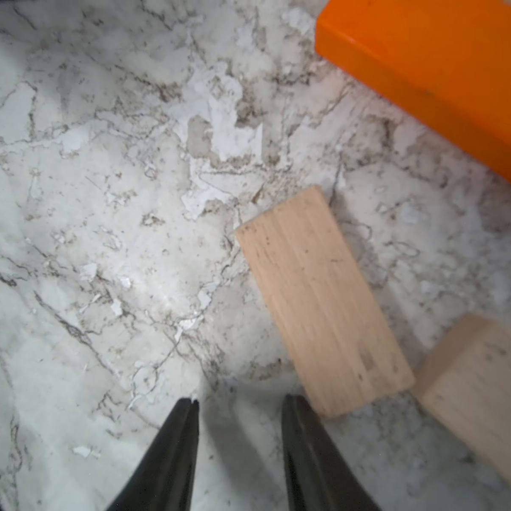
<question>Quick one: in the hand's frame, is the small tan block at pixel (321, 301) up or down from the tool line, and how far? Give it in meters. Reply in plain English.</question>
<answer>The vertical component of the small tan block at pixel (321, 301)'s offset from the gripper axis, in the wrist image, is 0.041 m up.</answer>
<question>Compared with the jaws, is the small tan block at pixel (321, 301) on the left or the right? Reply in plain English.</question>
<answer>With the gripper as reference, the small tan block at pixel (321, 301) sits to the right.</answer>
